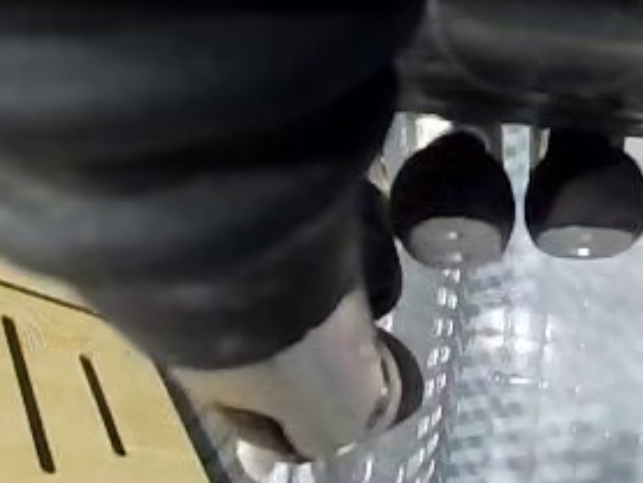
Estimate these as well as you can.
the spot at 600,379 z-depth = 324 mm.
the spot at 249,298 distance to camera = 68 mm.
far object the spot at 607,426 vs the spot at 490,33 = The spot at 607,426.
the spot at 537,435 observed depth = 330 mm.
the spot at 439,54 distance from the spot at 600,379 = 286 mm.
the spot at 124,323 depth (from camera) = 71 mm.
